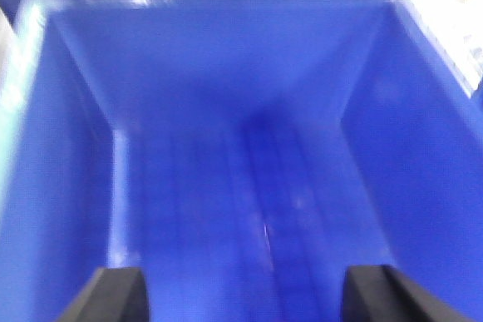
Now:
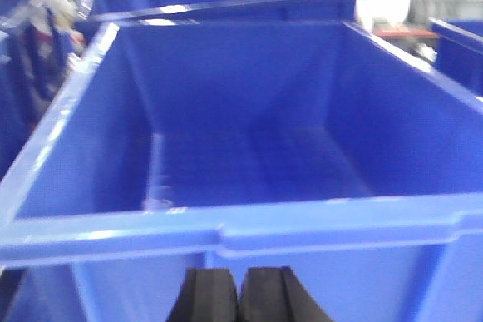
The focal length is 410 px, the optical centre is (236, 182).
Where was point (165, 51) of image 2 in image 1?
[123, 36]
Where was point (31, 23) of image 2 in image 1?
out of view
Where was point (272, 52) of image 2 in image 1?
[283, 36]
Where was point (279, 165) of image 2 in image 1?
[283, 197]
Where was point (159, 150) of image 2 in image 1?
[123, 162]
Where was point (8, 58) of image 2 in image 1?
out of view
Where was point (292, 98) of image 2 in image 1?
[303, 92]
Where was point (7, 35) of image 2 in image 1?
out of view
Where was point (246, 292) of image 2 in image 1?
on the gripper
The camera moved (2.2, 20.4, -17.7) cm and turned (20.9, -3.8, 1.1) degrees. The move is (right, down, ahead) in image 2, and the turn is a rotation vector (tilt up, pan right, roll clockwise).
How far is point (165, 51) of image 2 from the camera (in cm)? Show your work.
Match in image 1: (123, 36)
Lens distortion: small
Without the rotation = (123, 36) rotated by (-20.9, 3.8, -1.1) degrees = (156, 194)
Parallax in y = 194 − 51 = 143 px
Pixels from centre = 194 − 182 = 12 px
Depth = (focal length × move down − pixels from centre × move ahead) ÷ parallax = (410 × 20.4 − 12 × (-17.7)) ÷ 143 = (8364 − (-212.4)) ÷ 143 = 8576.4 ÷ 143 = 60.0 cm
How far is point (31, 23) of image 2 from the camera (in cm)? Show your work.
Match in image 1: out of view, so can't triangulate
Depth by eye ≈ 65.1 cm
